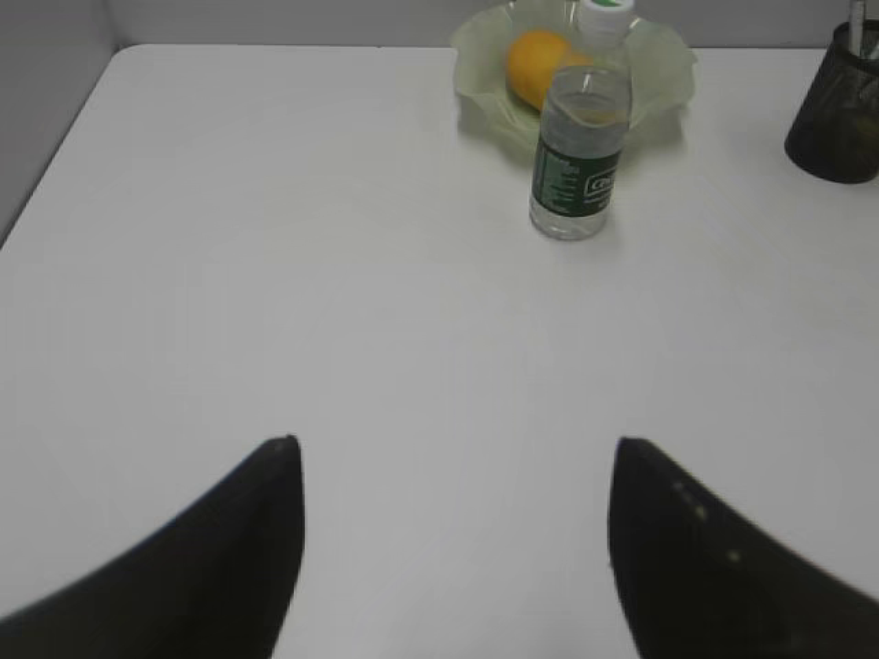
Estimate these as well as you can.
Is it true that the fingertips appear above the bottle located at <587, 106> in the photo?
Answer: no
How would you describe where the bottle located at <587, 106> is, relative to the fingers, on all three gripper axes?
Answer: 0.090 meters right, 0.037 meters up, 0.349 meters forward
